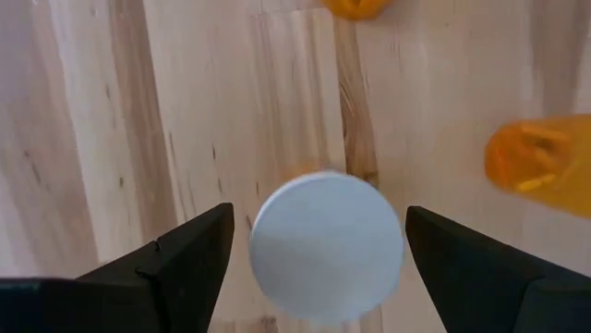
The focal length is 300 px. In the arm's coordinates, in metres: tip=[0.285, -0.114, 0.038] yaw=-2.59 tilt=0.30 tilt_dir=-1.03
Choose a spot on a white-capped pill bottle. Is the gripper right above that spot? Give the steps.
White-capped pill bottle: at (325, 245)
Spot straight below the gripper: (325, 221)
Error right in the picture ~ -0.002 m
Error up in the picture ~ -0.002 m
Picture right, in the arm's axes = (cos(yaw), sin(yaw)) = (cos(-2.59), sin(-2.59)) = (-0.852, -0.524)
Picture up, in the arm's axes = (-sin(yaw), cos(yaw)) = (0.524, -0.852)
Move = error right * picture right + error up * picture up = -0.002 * (-0.852, -0.524) + (-0.002) * (0.524, -0.852) = (0.001, 0.003) m
Target = tip + move = (0.285, -0.114) + (0.001, 0.003) = (0.286, -0.111) m
Distance to move = sqrt(0.001**2 + 0.003**2) = 0.003 m
Lined up (within 0.02 m)? 0.003 < 0.02, so yes
